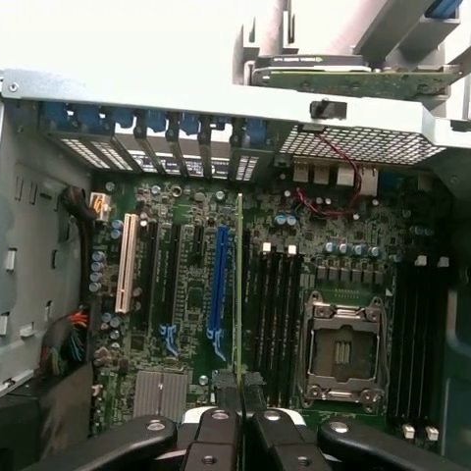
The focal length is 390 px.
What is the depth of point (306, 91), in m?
0.322
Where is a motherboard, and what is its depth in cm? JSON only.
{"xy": [314, 291], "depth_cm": 34.9}
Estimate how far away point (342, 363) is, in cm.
34.3
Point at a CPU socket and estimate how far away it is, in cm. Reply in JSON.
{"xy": [340, 340], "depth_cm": 34.5}
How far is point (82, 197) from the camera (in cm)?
30.9
